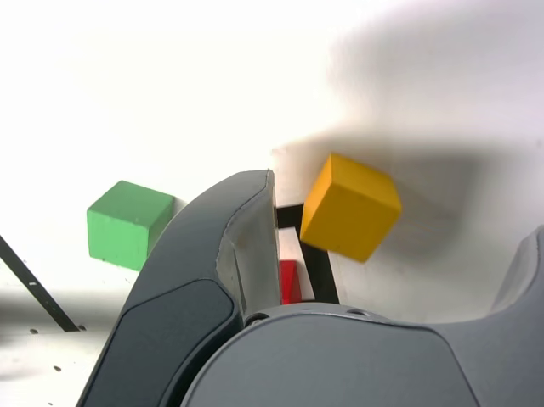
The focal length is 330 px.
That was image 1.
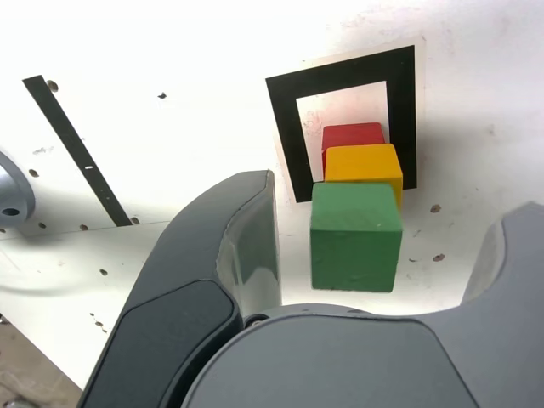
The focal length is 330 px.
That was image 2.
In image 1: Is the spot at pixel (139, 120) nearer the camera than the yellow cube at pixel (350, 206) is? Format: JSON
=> {"result": false}
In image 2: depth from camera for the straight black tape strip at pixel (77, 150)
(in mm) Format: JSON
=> {"result_mm": 290}
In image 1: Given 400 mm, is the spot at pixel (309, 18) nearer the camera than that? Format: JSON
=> {"result": true}
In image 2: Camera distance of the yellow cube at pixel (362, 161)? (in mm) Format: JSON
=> {"result_mm": 188}
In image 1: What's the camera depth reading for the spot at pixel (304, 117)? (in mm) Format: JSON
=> {"result_mm": 189}
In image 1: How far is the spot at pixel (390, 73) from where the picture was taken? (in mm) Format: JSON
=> {"result_mm": 171}
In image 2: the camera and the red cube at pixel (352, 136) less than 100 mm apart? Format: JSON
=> {"result": false}
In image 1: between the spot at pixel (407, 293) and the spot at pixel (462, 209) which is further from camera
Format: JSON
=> {"result": "spot at pixel (407, 293)"}
